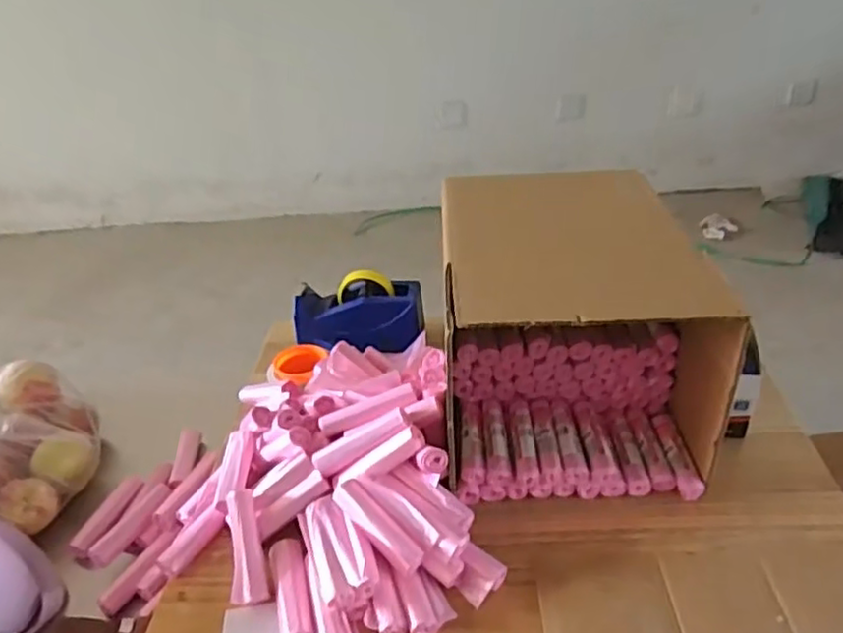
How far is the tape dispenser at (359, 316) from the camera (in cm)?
102.6
